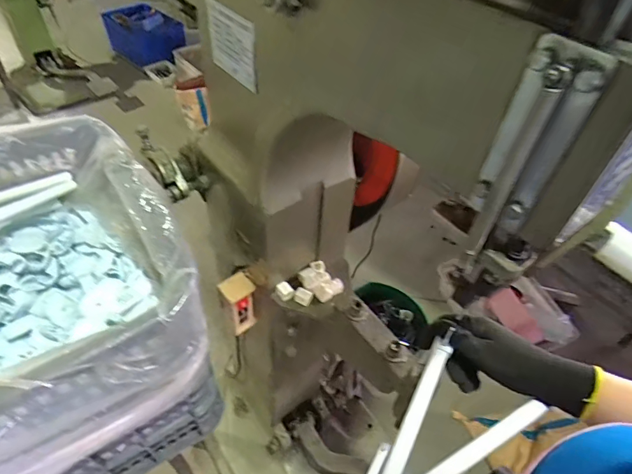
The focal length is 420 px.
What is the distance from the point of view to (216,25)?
47.4cm

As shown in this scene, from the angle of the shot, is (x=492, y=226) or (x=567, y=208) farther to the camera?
(x=492, y=226)

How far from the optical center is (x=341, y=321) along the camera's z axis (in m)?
0.657

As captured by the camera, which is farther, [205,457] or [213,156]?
[205,457]

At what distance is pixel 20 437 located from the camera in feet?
1.407

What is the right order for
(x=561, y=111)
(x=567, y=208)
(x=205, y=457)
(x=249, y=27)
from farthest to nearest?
(x=205, y=457) > (x=249, y=27) > (x=567, y=208) > (x=561, y=111)

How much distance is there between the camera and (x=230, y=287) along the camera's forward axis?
70.5cm

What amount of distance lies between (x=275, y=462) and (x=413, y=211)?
3.809ft

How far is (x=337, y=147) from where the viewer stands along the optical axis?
0.560 m

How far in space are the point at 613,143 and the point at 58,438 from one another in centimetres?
55.7

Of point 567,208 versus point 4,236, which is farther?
point 4,236

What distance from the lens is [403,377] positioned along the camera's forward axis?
1.806 feet

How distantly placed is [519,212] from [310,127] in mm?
323

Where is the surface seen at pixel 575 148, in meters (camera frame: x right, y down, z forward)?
(0.140, -0.047, 0.225)

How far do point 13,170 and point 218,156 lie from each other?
13.16 inches

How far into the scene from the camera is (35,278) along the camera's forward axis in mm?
641

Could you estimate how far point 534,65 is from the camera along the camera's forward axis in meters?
0.212

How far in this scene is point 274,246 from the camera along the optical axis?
68.7cm

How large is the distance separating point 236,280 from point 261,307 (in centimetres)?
7.9

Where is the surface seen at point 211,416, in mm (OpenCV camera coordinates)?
(-181, 311, 722)

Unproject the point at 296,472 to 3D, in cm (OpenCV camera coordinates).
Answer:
(-5.7, 69.1, 122.8)

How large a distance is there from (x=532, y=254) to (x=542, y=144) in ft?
0.301

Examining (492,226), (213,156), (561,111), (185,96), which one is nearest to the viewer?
(561,111)
